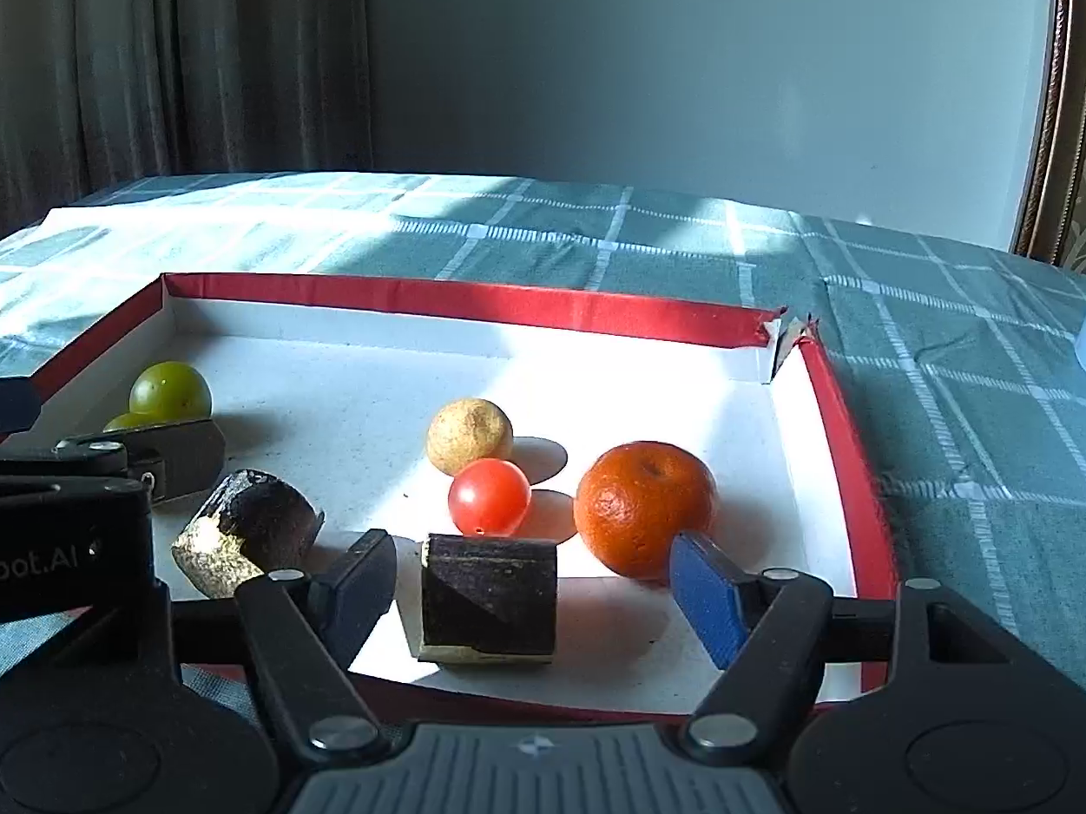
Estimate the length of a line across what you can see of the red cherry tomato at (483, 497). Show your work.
True size ≈ 2.6 cm
Endpoints: (448, 496), (532, 499)
Size in the image = √((532 − 448)² + (499 − 496)²) = 84 px
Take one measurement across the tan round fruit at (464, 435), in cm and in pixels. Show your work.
True size ≈ 3.0 cm
Endpoints: (425, 448), (509, 421)
Size in the image = √((509 − 425)² + (448 − 421)²) = 88 px
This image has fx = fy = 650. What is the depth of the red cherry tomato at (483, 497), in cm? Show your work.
Depth = focal length × true size / size in the image = 650 × 2.6 / 84 = 20.1 cm
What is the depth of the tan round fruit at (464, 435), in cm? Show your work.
Depth = focal length × true size / size in the image = 650 × 3.0 / 88 = 22.2 cm
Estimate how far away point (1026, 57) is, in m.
0.650
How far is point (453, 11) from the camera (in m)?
1.059
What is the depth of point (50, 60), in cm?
64.9
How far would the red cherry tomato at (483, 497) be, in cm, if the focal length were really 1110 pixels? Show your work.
Depth = focal length × true size / size in the image = 1110 × 2.6 / 84 = 34.4 cm
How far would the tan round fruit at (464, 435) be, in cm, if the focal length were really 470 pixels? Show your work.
Depth = focal length × true size / size in the image = 470 × 3.0 / 88 = 16.0 cm
